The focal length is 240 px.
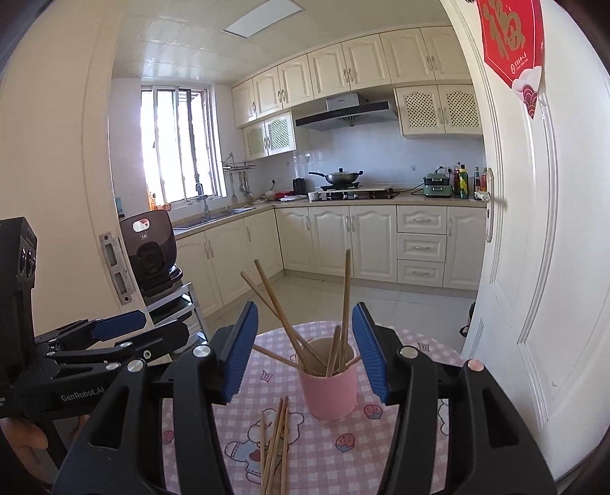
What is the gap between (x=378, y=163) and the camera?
2.13 m

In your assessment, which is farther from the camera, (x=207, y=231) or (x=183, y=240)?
(x=207, y=231)

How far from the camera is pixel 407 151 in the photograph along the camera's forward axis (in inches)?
76.37

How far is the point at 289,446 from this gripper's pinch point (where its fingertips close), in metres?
0.26

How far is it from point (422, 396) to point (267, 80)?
2734mm

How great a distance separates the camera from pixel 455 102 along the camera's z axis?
4.345ft

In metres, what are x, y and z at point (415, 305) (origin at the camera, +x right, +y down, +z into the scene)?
(0.848, 0.439, 1.620)

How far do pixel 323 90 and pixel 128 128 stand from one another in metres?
1.79

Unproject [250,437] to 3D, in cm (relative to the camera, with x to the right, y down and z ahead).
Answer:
(-7.7, 27.5, 25.1)

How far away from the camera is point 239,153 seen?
257.1 centimetres

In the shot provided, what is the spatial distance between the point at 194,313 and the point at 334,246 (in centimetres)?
140.9

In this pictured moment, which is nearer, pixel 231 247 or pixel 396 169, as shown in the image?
pixel 231 247

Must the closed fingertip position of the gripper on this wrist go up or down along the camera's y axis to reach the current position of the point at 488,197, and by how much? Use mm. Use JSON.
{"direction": "up", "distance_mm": 192}

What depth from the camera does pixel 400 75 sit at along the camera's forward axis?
4.595 feet

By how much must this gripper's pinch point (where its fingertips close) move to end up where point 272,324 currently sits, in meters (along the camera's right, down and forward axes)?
(-0.237, 0.538, 1.566)

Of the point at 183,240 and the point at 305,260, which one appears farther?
the point at 305,260

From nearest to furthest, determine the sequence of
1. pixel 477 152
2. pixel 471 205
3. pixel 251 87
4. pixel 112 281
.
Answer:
pixel 112 281 < pixel 471 205 < pixel 477 152 < pixel 251 87

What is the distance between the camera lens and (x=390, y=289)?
1904 millimetres

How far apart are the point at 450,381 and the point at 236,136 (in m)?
2.93

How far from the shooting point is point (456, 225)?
4.769 feet

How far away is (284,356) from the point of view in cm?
42.7

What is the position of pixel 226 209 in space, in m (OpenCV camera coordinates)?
(-0.844, -0.414, 2.438)

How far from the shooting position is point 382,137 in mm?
2019

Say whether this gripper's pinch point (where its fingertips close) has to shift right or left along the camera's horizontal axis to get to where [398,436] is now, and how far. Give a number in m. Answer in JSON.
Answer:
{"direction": "right", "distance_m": 0.024}

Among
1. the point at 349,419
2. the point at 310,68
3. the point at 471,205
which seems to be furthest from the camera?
the point at 310,68

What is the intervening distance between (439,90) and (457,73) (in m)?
0.24

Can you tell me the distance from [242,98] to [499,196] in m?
2.71
